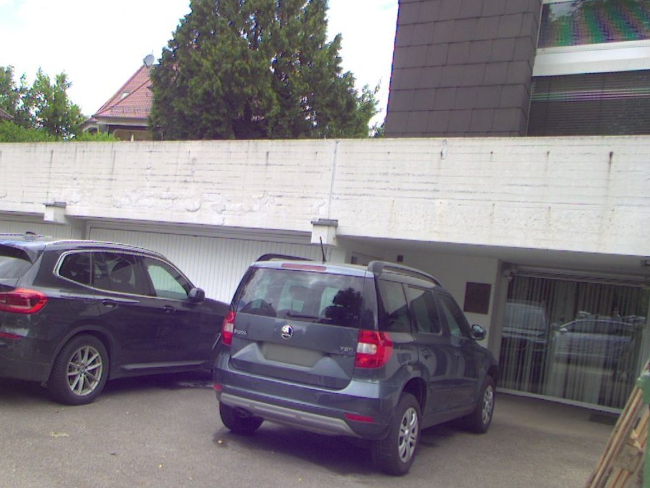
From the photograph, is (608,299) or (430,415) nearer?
(430,415)

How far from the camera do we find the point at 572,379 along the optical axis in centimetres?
1089

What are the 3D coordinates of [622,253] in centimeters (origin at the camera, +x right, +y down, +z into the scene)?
(337, 13, 809)

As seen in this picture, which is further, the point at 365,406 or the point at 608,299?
the point at 608,299

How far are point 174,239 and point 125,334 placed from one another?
467 centimetres

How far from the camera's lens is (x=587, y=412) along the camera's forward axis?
10.2 m

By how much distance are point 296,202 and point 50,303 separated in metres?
4.54

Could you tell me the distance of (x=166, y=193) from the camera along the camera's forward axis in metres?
10.7

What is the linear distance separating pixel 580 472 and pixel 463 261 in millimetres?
5057

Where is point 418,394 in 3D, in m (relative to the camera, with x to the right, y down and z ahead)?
(0.80, 1.27, 5.80)

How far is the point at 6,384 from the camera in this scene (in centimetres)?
685

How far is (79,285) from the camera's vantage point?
20.9 ft

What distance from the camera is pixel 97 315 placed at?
6.44m

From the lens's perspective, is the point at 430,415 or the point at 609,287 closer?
the point at 430,415

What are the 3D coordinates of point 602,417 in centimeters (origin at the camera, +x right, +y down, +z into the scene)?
(396, 243, 992)

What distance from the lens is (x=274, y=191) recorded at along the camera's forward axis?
9910 millimetres

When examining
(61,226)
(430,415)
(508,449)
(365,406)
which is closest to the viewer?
(365,406)

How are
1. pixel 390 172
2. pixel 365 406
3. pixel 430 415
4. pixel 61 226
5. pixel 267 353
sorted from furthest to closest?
1. pixel 61 226
2. pixel 390 172
3. pixel 430 415
4. pixel 267 353
5. pixel 365 406

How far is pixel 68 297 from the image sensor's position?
6139mm

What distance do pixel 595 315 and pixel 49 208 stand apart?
933 centimetres

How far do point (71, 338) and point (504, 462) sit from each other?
170 inches

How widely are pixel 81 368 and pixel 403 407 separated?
10.6ft

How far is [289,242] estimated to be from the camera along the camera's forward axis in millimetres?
10436
